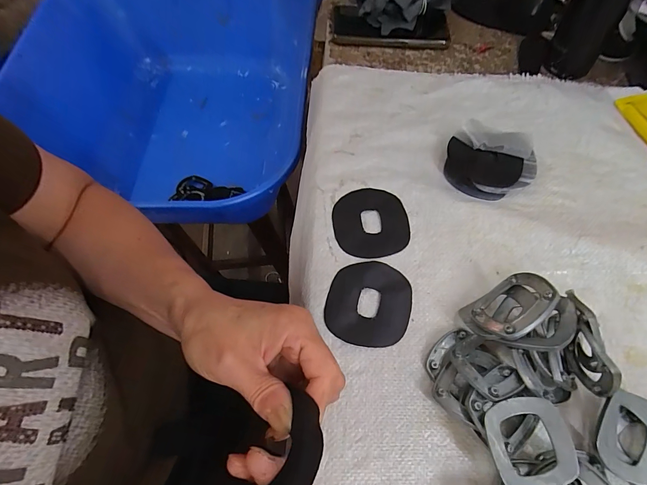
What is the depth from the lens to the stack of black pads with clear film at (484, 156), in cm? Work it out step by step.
Opposite edges: (444, 163), (536, 163)
Actual span across the view ≈ 10.2 cm
Apparent span = 536 - 444 = 92 px
Focal length ≈ 340 px
Depth = focal length * actual span / apparent span = 340 * 10.2 / 92 = 37.7 cm
